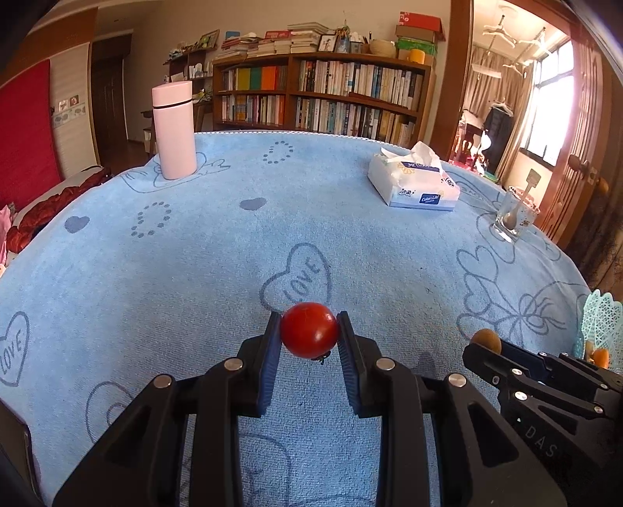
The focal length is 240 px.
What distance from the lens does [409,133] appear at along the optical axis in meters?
1.01

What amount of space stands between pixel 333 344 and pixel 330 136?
0.41 metres

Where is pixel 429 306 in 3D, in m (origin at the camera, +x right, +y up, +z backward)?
(0.107, -0.044, -0.191)

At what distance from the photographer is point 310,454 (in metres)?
0.10

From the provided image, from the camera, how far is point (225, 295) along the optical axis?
0.595 ft

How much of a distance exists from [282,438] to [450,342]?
0.15 meters

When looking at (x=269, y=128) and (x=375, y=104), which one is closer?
(x=375, y=104)

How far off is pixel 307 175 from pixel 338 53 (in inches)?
45.37

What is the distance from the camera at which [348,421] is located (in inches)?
4.78

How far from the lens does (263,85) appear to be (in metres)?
1.35

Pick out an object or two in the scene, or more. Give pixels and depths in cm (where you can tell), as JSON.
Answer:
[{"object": "blue tablecloth", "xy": [234, 250], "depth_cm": 21.8}, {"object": "red tomato", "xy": [310, 330], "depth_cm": 10.7}, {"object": "clear glass", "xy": [514, 215]}, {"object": "pink thermos bottle", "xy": [173, 131], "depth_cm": 27.8}, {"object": "tissue pack", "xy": [415, 183], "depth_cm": 28.8}]

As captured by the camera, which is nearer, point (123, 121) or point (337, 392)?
point (337, 392)

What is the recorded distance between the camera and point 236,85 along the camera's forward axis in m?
1.46

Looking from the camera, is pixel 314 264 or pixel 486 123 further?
pixel 486 123

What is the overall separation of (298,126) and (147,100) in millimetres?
2694

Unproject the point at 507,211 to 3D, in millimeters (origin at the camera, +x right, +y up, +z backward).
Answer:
(320, 74, -282)

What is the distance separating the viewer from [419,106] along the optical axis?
2.920 ft

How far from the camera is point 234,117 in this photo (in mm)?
1597
